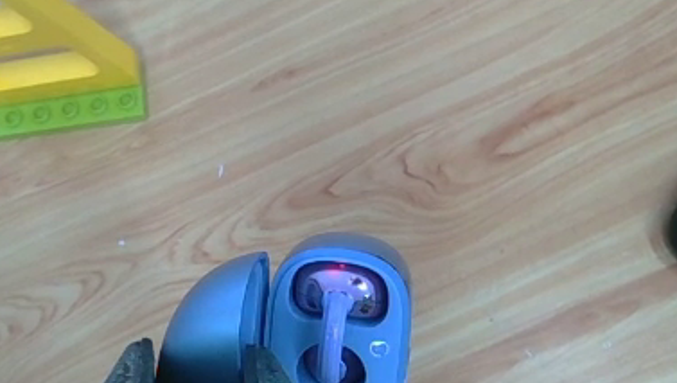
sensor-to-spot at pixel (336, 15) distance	0.431 metres.
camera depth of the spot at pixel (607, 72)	0.422 metres.
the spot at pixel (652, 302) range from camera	0.391 metres.
